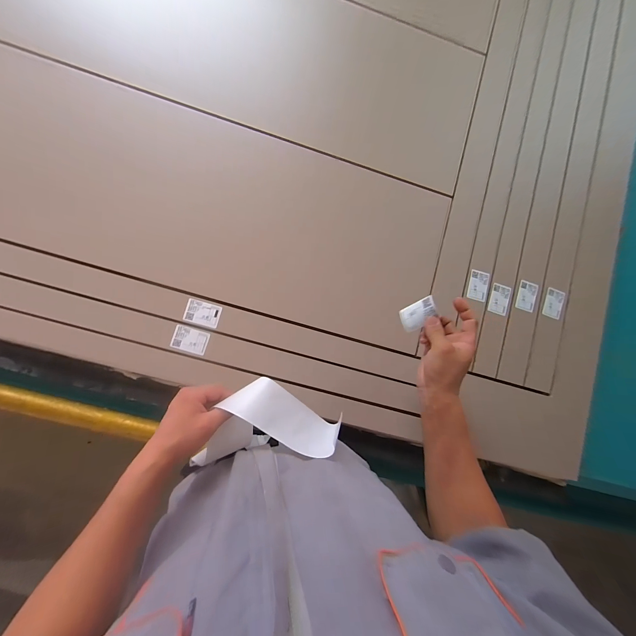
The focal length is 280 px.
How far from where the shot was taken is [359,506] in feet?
0.922

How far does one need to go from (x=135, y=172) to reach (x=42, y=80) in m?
0.210

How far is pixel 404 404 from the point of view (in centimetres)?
47.8

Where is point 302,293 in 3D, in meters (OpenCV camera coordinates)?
(-0.049, -0.074, 0.853)

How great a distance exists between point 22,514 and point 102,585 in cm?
150.2

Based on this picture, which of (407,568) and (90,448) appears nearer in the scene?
(407,568)

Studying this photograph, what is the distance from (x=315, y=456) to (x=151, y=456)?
196mm

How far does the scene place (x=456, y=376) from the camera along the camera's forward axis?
0.370 m

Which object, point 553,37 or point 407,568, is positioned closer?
point 407,568

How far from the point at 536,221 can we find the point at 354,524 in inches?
26.64

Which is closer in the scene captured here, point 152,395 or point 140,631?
point 140,631

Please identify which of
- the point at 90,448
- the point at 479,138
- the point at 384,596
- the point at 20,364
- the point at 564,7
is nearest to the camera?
the point at 384,596

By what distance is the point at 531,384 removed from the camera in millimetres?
567

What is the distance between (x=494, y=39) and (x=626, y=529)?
1249 millimetres

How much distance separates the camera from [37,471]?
1.175m

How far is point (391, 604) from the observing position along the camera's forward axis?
0.655 feet

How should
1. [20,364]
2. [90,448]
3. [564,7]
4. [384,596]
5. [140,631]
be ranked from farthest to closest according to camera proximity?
[90,448], [564,7], [20,364], [384,596], [140,631]

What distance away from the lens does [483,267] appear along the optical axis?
57.6 cm

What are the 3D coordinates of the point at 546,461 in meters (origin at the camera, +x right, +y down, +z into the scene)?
(0.487, 0.305, 0.590)

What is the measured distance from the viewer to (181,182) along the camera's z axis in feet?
2.490

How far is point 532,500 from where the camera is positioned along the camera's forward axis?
1.907 feet

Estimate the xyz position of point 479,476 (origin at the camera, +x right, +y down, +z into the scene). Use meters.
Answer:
(0.214, 0.211, 0.369)

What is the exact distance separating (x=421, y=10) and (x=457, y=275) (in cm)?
107.4
